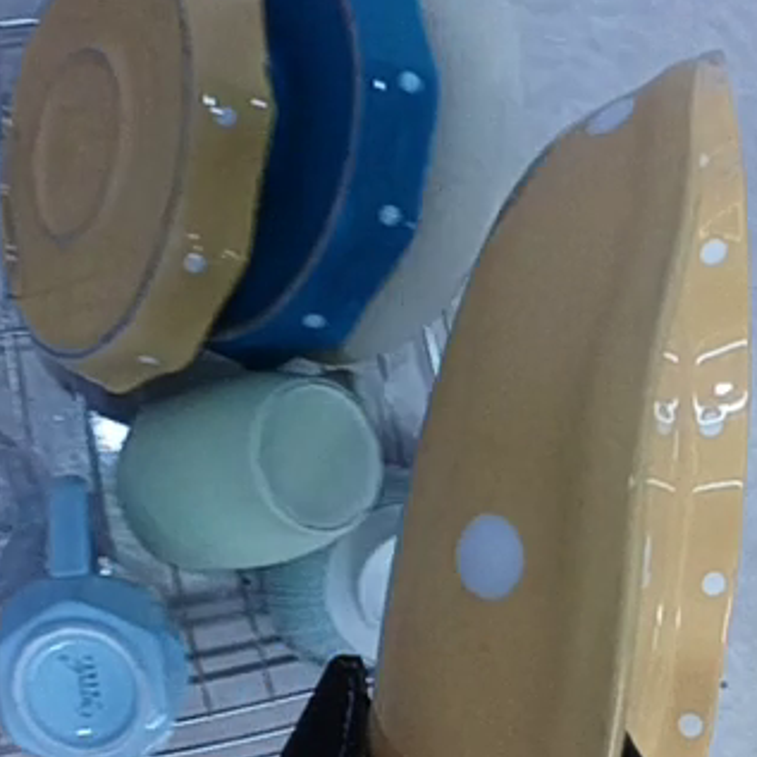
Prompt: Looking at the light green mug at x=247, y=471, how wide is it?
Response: I'd say 7 cm.

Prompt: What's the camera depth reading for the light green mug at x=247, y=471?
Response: Estimated at 28 cm.

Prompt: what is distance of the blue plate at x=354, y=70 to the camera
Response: About 28 cm from the camera.

